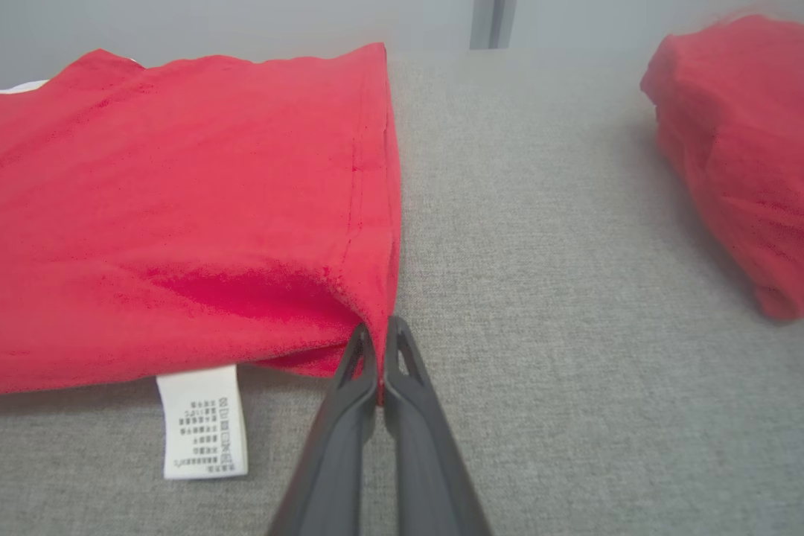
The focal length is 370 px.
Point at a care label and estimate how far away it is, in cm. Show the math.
Location: (202, 420)
Opposite edges: (199, 372), (206, 478)
Size in the image = √((206 − 199)² + (478 − 372)²) = 106 px
Physical size ≈ 3.0 cm
Distance = focal length × physical size ÷ size in the image = 370 × 3.0 ÷ 106 = 10.5 cm
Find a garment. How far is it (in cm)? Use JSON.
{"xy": [121, 222], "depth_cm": 16.5}
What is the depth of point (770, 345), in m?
0.12
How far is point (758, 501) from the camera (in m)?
0.10
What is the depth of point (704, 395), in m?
0.12
